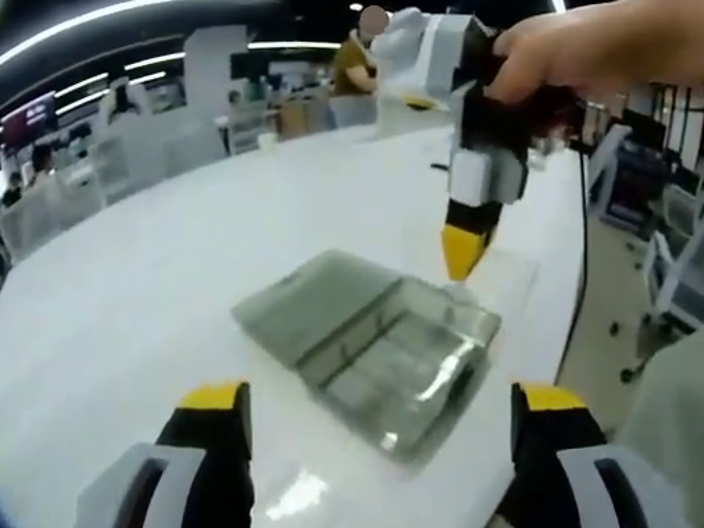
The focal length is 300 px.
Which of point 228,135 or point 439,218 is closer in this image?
point 439,218

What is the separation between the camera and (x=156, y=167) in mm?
981

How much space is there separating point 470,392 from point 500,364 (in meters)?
0.049

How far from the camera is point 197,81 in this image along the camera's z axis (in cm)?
361.4

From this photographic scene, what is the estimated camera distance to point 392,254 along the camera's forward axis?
436mm

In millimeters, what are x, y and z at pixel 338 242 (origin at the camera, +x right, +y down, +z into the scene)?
(-22, -34, 471)

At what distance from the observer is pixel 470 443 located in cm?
20.0

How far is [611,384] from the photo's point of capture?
852 millimetres

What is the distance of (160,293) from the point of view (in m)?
0.382

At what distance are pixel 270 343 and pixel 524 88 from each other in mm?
285

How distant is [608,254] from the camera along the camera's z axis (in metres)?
1.661

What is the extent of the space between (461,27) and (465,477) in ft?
1.047

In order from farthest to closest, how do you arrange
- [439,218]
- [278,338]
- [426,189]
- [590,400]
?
[590,400], [426,189], [439,218], [278,338]

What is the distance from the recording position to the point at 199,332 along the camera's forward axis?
320 millimetres

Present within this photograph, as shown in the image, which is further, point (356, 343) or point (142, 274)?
point (142, 274)

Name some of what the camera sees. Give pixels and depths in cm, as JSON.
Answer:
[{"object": "box", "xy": [371, 348], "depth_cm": 29.6}]

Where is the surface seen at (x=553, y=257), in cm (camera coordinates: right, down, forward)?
(33.2, -1.0, 40.8)

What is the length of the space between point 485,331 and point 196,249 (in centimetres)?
47.4
